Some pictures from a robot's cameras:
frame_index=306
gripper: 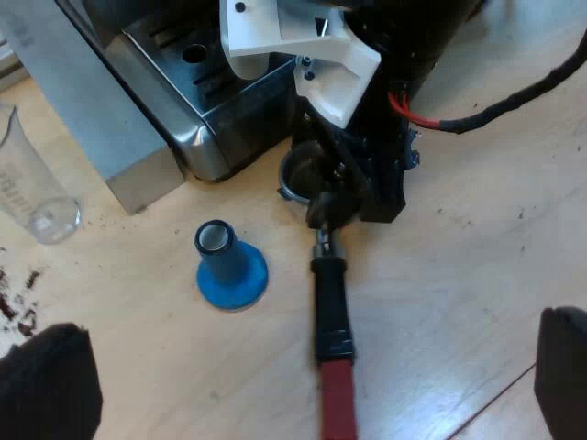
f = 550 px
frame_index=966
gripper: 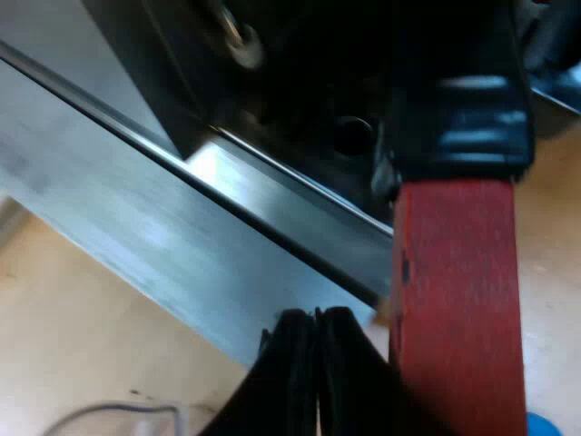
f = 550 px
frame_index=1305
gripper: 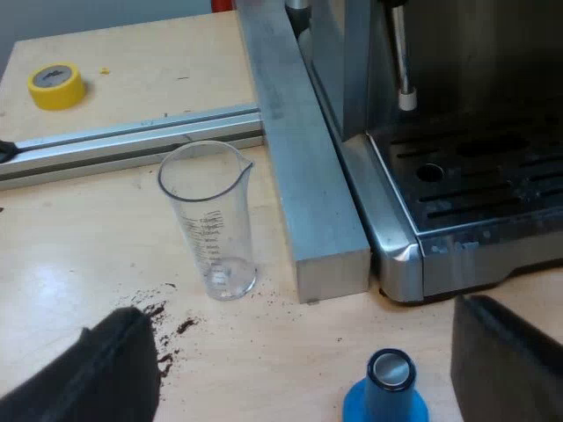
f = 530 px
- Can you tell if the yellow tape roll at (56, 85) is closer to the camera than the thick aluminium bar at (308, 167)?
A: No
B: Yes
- A
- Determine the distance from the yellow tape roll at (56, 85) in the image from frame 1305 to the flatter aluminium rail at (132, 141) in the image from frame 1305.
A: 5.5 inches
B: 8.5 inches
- A
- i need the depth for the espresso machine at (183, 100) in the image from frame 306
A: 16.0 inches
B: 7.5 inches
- A
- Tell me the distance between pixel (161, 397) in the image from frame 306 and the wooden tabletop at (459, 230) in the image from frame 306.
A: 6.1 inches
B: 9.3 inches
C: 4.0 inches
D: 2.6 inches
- B
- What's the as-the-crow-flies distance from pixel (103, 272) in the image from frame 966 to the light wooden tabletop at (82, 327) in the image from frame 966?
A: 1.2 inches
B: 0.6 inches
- A
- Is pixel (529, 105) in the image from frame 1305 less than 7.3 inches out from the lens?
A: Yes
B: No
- B
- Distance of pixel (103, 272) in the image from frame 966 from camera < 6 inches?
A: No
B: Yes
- A
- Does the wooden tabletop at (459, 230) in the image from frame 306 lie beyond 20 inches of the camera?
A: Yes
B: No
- B
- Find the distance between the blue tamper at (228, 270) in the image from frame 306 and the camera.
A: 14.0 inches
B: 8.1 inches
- A
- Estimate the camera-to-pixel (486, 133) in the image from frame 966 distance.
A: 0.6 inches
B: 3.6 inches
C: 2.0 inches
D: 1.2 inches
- B
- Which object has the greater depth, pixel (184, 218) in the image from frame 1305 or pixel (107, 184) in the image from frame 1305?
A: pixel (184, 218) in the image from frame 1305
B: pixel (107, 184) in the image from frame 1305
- B
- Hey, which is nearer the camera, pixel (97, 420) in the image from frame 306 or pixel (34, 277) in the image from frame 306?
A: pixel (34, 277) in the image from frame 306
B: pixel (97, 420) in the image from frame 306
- B
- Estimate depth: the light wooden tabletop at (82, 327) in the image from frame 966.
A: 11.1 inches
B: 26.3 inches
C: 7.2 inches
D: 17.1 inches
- A
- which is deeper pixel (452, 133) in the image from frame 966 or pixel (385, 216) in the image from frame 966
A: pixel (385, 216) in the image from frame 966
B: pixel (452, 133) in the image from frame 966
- A
